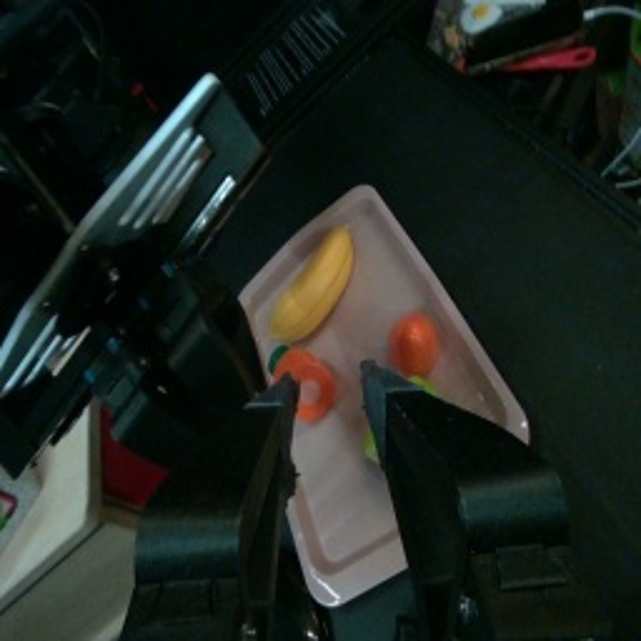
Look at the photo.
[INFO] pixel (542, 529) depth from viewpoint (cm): 7.1
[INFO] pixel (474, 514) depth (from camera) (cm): 7.1
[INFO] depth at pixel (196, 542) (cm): 6.9
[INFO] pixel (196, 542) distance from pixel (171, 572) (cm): 0.6
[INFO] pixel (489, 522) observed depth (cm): 7.1
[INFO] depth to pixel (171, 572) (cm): 6.9
